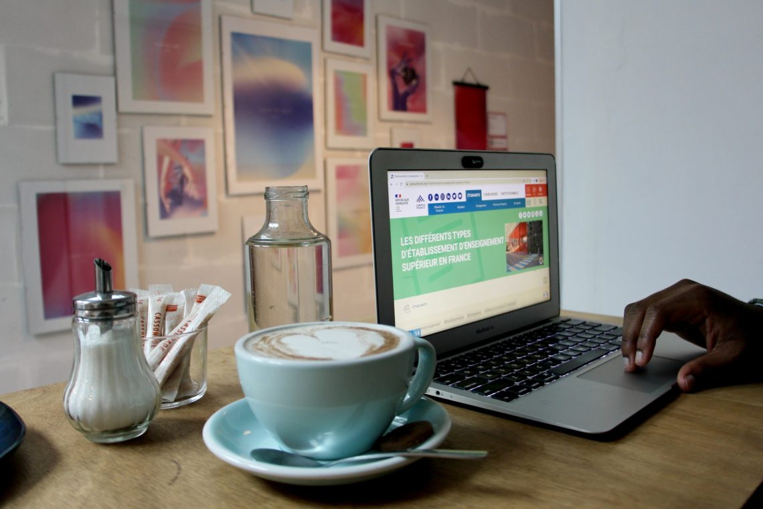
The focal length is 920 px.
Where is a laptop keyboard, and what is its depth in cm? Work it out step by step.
Pixel: (529, 357)
Edges: (434, 381), (622, 332)
Size in the image = √((622 - 434)² + (381 - 332)²) = 194 px
True size ≈ 16.4 cm
Depth = focal length × true size / size in the image = 920 × 16.4 / 194 = 77.8 cm
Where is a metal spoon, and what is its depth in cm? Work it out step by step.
Pixel: (368, 455)
Edges: (256, 458), (486, 453)
Size in the image = √((486 - 256)² + (458 - 453)²) = 230 px
True size ≈ 14.0 cm
Depth = focal length × true size / size in the image = 920 × 14.0 / 230 = 56.0 cm
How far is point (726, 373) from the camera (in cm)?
74.4
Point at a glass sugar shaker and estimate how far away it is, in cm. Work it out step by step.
Pixel: (109, 366)
Edges: (100, 258), (114, 441)
Size in the image = √((114 - 100)² + (441 - 258)²) = 184 px
True size ≈ 12.1 cm
Depth = focal length × true size / size in the image = 920 × 12.1 / 184 = 60.5 cm
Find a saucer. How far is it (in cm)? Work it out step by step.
Pixel: (250, 434)
Edges: (207, 445), (440, 443)
Size in the image = √((440 - 207)² + (445 - 443)²) = 233 px
True size ≈ 14.6 cm
Depth = focal length × true size / size in the image = 920 × 14.6 / 233 = 57.6 cm
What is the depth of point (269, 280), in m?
0.810
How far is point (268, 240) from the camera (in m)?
0.791
